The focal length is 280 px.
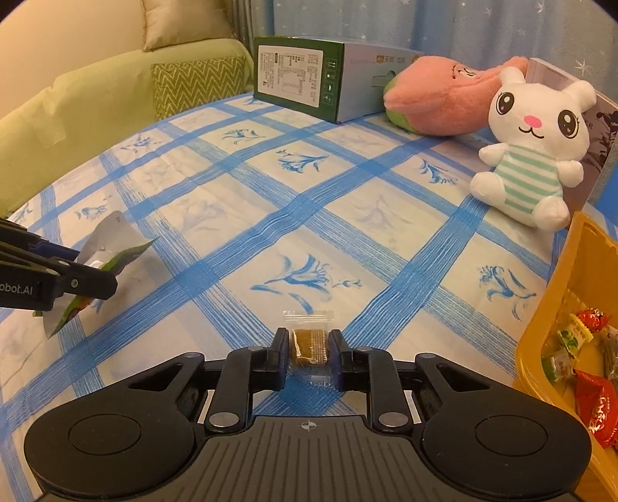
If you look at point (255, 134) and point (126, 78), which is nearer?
point (255, 134)

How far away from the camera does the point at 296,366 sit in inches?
5.35

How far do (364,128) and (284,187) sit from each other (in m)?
0.200

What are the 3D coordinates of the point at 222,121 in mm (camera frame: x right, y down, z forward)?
(-135, -231, 401)

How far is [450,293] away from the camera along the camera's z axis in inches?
7.76

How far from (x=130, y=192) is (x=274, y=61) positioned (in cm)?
31.9

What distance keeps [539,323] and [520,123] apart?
0.740 ft

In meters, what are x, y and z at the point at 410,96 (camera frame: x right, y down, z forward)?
(0.133, -0.221, 0.310)

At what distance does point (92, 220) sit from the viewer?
0.250 meters

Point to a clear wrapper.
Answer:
[309, 346]

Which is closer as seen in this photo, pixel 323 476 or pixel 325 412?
pixel 323 476

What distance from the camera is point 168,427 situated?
0.166 ft

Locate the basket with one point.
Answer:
[556, 309]

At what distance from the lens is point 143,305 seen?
0.612ft

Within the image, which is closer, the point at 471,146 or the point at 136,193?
the point at 136,193

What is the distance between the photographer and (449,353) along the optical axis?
0.166 m

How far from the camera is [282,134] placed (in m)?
0.362

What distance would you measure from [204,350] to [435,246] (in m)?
0.195

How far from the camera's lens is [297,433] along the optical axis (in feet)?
0.176
